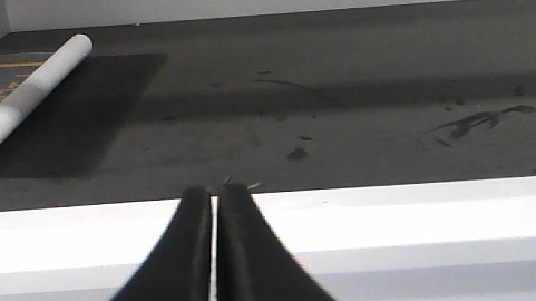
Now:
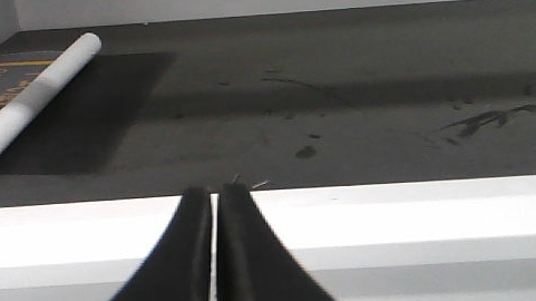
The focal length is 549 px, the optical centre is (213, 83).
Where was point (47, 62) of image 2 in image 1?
[37, 64]
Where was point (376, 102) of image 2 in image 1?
[368, 103]
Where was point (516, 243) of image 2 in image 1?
[508, 246]
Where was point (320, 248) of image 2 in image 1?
[313, 251]
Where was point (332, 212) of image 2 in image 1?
[323, 215]
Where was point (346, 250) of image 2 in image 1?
[336, 254]
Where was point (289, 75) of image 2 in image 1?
[281, 76]
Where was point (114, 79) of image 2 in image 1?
[105, 81]
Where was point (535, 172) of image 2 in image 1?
[527, 173]
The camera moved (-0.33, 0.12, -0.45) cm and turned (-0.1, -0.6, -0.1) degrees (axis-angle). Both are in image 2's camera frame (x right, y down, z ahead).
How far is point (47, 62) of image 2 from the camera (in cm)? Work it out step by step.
In image 1: (37, 64)
Lens distortion: small
With the camera's turn undone = (37, 64) rotated by (0.1, 0.6, 0.1) degrees = (43, 63)
Disparity in x = 43 - 47 = -4 px, too small to triangulate
Depth by eye ~ 83.6 cm
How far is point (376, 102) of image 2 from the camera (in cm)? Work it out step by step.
In image 1: (368, 103)
Lens distortion: small
With the camera's turn undone = (368, 103) rotated by (0.1, 0.6, 0.1) degrees = (374, 102)
Disparity in x = 374 - 376 = -2 px, too small to triangulate
Depth by eye ~ 62.1 cm
